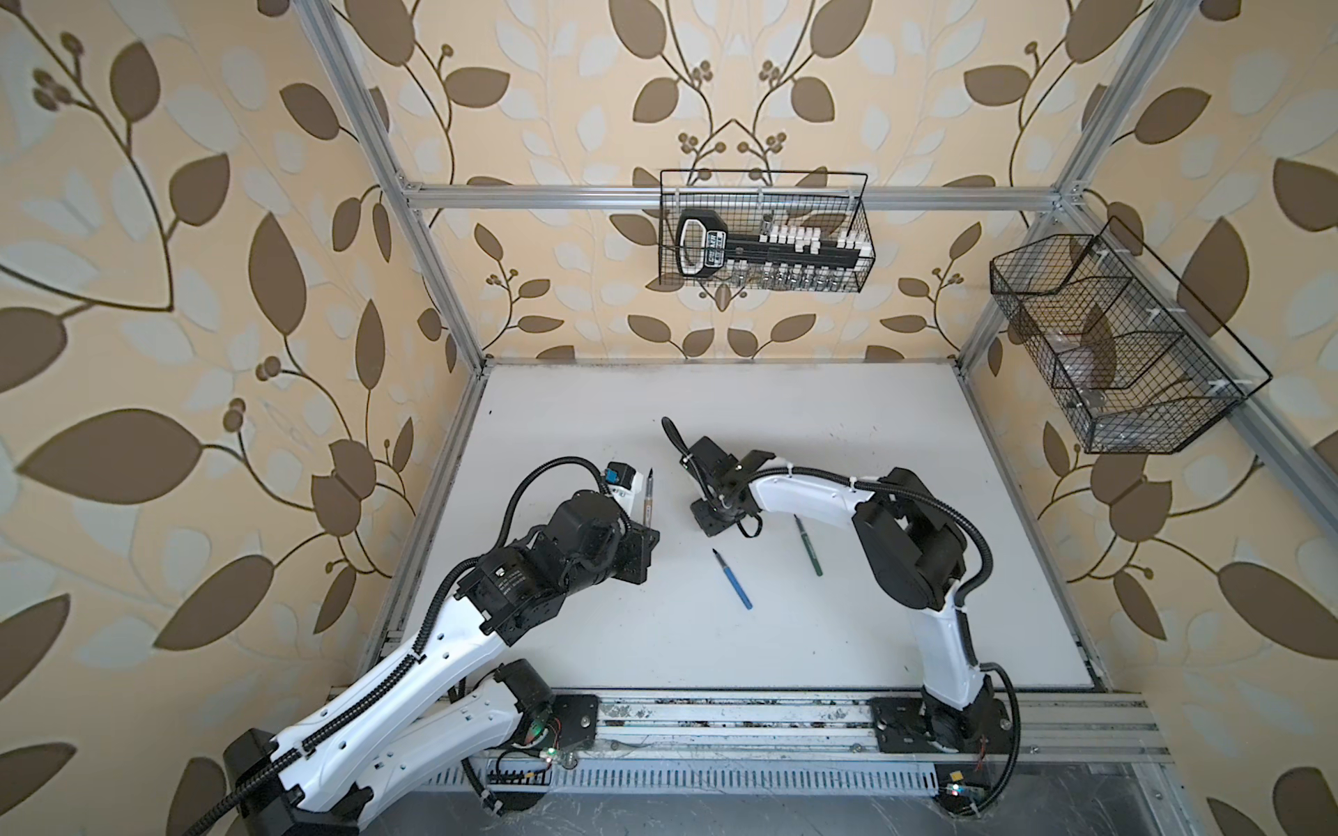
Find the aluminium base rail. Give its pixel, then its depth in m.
(905, 730), 0.727 m
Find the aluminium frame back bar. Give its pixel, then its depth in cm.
(413, 196), 93.0 cm
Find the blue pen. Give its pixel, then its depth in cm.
(734, 580), 88.5 cm
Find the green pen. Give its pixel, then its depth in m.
(819, 572), 0.899 m
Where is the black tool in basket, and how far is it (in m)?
(705, 244), 0.846 m
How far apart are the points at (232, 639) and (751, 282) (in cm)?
87.2
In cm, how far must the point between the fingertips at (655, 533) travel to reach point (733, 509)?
12.1
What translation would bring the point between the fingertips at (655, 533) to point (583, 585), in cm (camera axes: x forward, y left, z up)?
-16.4, 7.0, -2.0
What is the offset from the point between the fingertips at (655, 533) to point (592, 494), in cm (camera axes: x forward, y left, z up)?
-17.2, 5.8, 8.4
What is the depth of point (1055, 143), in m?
0.87
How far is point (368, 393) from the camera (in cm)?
87.3
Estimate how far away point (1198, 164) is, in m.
0.70
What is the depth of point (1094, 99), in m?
0.82
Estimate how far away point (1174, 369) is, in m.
0.69
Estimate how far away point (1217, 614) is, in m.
0.67
